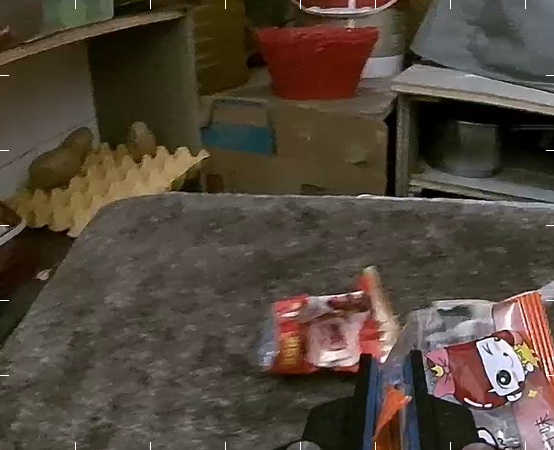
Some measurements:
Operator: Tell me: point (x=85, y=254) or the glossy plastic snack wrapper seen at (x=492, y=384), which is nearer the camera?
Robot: the glossy plastic snack wrapper seen at (x=492, y=384)
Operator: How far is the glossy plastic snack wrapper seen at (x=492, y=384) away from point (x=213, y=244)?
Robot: around 0.318 m
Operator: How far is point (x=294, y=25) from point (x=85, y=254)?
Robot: around 0.734 m
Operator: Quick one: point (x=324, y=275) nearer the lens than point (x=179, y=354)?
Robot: no
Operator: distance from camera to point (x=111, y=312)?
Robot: around 0.343 m
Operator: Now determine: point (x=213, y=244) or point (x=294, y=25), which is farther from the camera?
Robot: point (x=294, y=25)
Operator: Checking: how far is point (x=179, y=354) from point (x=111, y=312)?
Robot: around 0.082 m
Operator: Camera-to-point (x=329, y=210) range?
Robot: around 0.428 m
